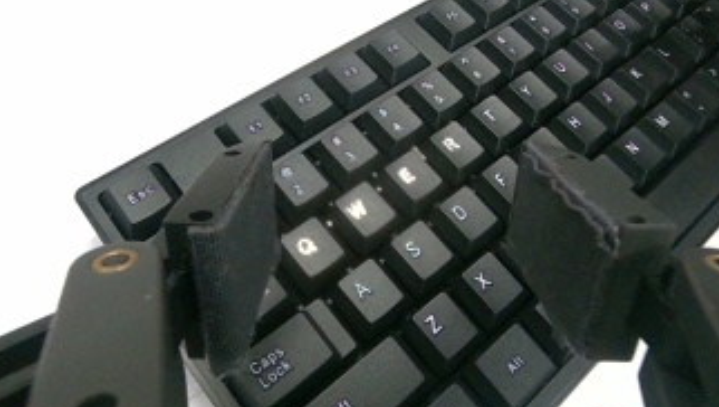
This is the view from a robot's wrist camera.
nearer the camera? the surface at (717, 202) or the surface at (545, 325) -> Between the surface at (717, 202) and the surface at (545, 325), the one more in the foreground is the surface at (545, 325).
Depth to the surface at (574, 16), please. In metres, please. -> The range from the camera to the surface at (574, 16) is 0.185 m.
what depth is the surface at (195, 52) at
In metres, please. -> From the lens, the surface at (195, 52) is about 0.182 m away.
